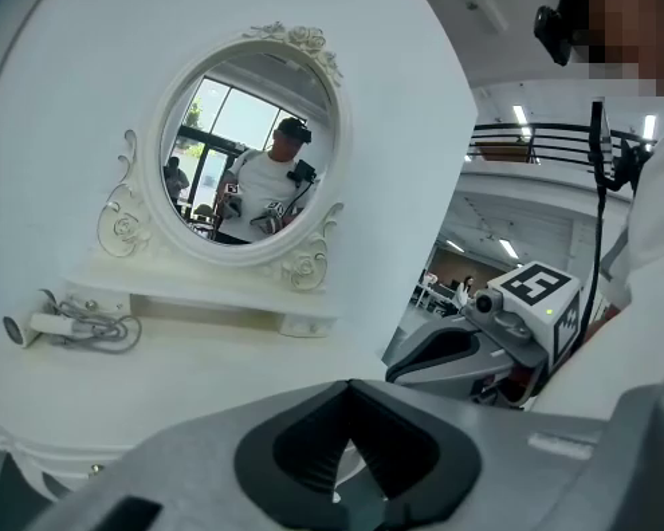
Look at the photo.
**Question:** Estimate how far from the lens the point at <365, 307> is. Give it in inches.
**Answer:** About 33.1in from the camera.

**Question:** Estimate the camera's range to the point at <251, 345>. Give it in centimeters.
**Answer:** Its depth is about 45.4cm.

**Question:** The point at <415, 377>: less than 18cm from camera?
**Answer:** Yes

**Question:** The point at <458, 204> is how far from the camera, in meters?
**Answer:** It's about 3.272m away.

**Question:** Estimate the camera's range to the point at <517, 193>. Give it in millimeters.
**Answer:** About 1959mm.

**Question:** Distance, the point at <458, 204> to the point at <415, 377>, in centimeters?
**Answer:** 403.1cm or so.

